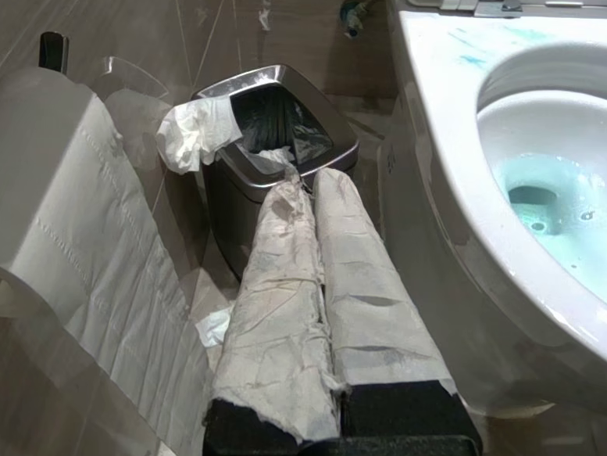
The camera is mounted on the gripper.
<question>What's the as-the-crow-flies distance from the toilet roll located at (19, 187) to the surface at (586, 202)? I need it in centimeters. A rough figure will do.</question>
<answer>67</answer>
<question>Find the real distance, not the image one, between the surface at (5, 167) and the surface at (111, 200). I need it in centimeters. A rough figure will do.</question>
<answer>6</answer>
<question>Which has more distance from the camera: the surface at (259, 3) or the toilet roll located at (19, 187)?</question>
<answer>surface at (259, 3)</answer>
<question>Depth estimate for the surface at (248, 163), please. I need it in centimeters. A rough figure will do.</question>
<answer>64</answer>
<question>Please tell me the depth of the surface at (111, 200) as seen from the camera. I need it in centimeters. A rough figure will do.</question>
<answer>26</answer>
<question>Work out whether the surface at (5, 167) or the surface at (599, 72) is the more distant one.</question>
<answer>surface at (599, 72)</answer>
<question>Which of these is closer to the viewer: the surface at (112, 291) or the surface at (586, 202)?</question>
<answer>surface at (112, 291)</answer>
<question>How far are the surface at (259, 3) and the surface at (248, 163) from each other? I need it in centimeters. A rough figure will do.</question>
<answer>50</answer>
